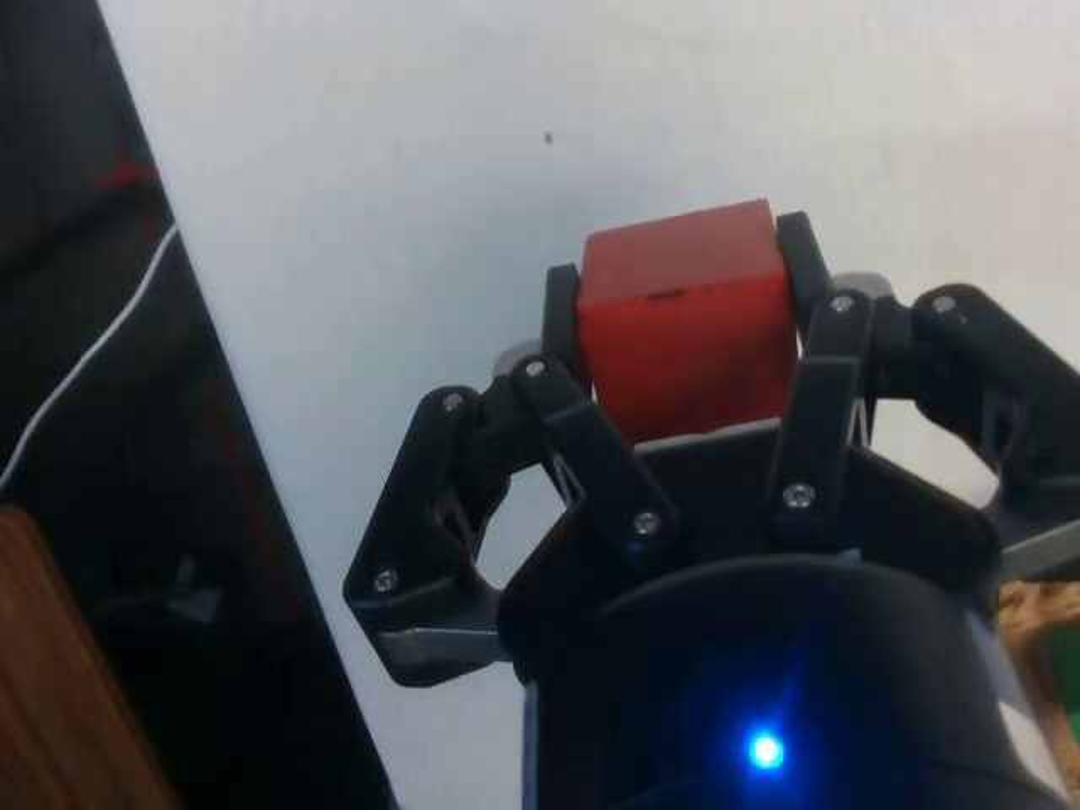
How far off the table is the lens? approx. 379 mm
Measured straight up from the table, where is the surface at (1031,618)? approx. 15 mm
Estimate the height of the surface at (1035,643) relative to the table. approx. 18 mm
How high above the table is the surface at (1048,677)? approx. 29 mm
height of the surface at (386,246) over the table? approx. 0 mm
